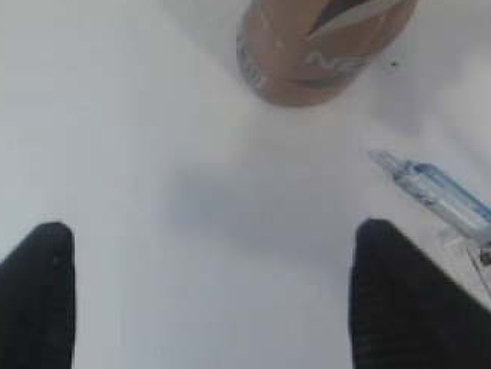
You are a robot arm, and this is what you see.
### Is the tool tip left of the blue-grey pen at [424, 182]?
yes

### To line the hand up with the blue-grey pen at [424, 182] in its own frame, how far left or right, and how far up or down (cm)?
right 9.6 centimeters and down 9.1 centimeters

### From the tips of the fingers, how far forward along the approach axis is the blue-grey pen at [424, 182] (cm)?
about 19.6 centimeters

